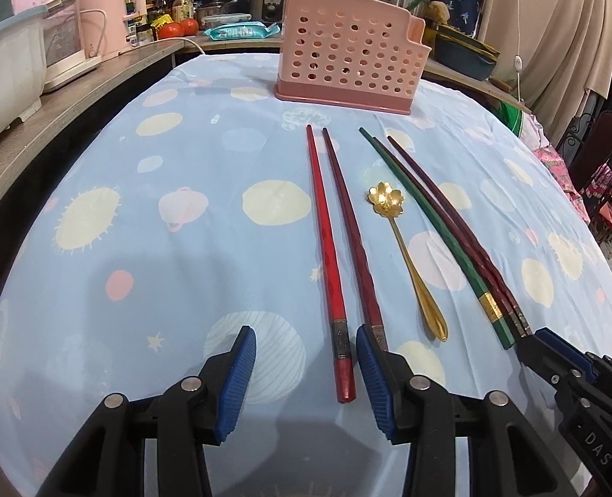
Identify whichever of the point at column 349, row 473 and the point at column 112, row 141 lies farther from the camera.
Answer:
the point at column 112, row 141
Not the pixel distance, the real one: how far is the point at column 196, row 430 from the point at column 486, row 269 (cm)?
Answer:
19.3 centimetres
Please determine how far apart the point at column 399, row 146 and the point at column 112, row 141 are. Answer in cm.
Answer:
29.7 centimetres
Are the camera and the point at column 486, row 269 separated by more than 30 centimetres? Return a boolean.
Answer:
false
